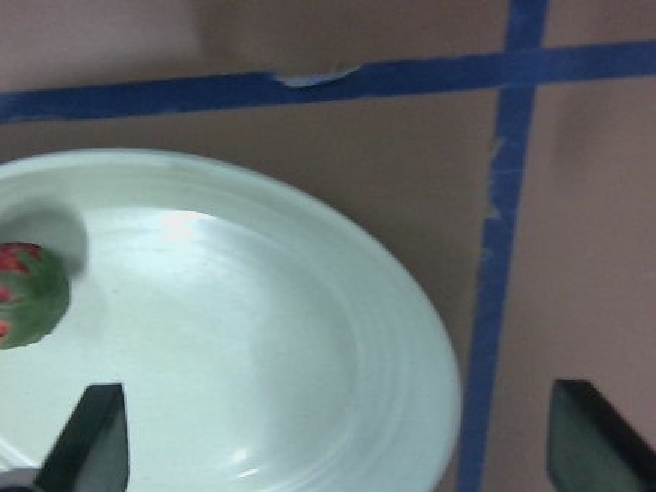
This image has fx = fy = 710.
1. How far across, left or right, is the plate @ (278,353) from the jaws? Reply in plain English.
The lateral move that lines the hand up with the plate @ (278,353) is 1.5 centimetres to the left.
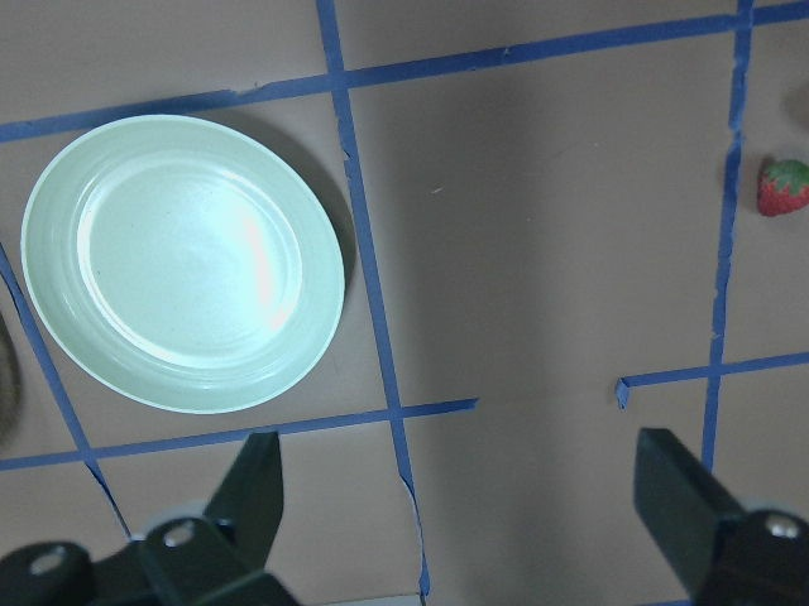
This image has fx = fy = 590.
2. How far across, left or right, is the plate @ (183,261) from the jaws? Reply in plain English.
The lateral move that lines the hand up with the plate @ (183,261) is 16.6 centimetres to the left.
